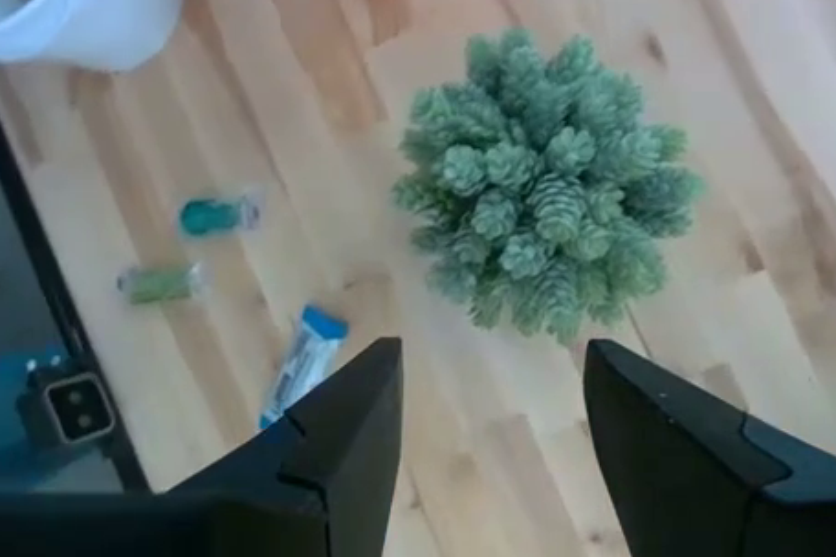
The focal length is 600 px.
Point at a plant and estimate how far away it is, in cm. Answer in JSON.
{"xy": [549, 185], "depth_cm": 25.6}
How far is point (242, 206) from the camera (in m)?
0.417
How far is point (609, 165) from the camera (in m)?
0.258
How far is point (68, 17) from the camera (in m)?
0.330
